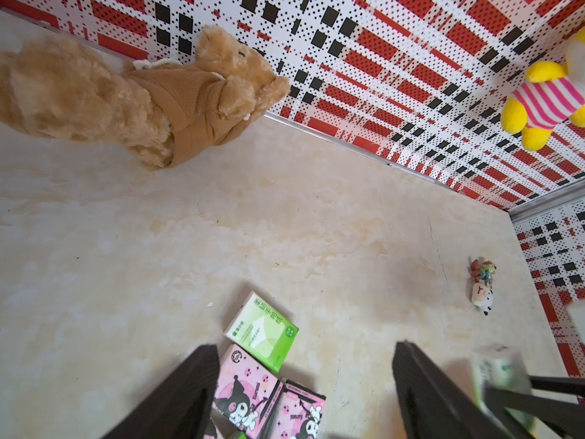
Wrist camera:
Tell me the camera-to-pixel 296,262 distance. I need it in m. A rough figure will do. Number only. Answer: 0.37
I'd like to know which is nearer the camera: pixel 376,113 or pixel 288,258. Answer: pixel 288,258
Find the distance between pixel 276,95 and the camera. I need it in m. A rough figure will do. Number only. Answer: 0.34
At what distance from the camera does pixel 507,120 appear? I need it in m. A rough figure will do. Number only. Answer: 0.38
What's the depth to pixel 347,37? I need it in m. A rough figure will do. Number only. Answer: 0.38
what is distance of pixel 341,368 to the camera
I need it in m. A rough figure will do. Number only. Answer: 0.34
